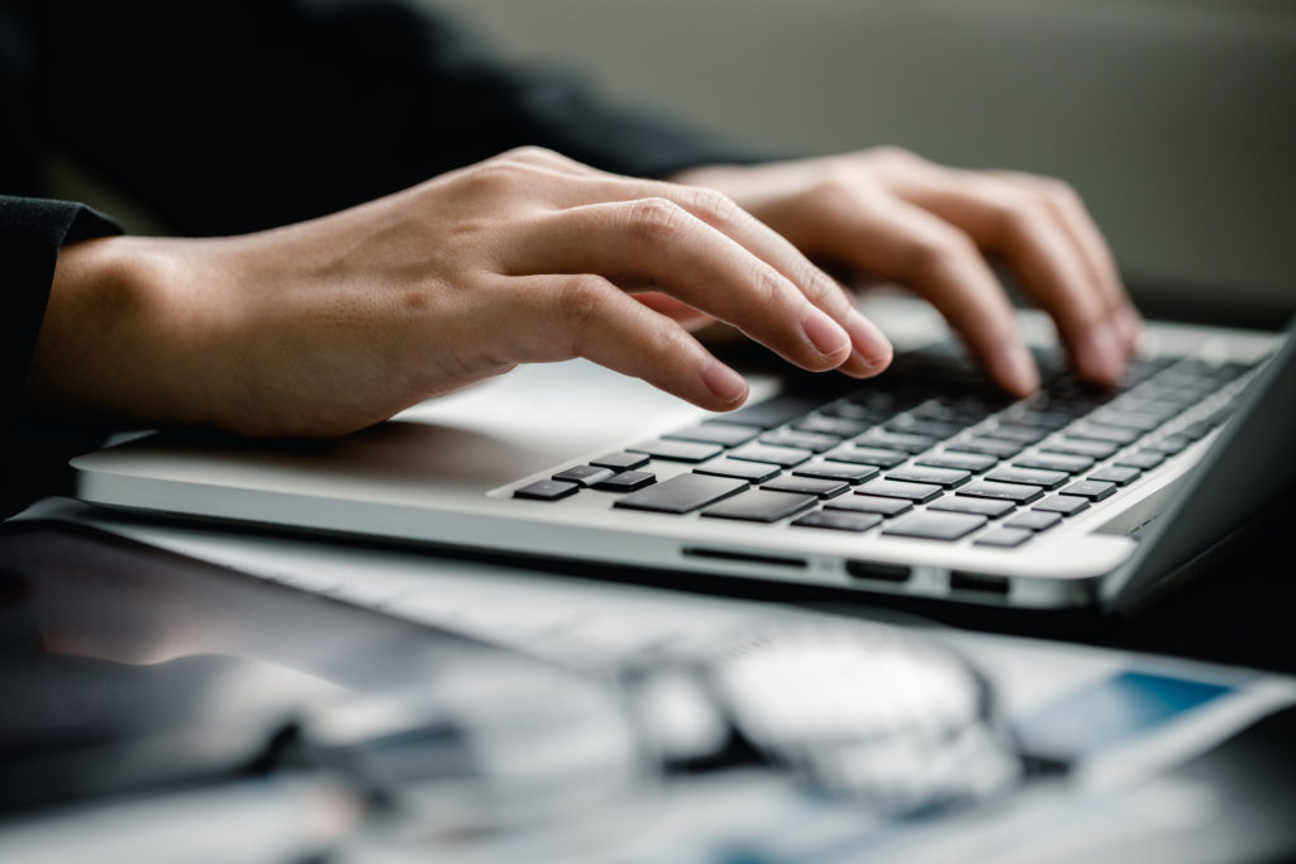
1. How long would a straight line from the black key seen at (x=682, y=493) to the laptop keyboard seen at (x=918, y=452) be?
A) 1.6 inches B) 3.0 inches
B)
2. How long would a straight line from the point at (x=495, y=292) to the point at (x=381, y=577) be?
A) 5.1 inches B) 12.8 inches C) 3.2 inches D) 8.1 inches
C)
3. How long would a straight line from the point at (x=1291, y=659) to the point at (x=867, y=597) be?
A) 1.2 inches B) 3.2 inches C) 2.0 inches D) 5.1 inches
B)
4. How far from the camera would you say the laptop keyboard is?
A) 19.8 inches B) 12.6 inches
A)
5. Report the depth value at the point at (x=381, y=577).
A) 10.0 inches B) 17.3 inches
B)
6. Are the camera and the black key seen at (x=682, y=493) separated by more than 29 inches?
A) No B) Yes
A)
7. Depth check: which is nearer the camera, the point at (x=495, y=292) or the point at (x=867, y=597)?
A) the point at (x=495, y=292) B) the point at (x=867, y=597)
B)
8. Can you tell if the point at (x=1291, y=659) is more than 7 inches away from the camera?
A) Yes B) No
A)
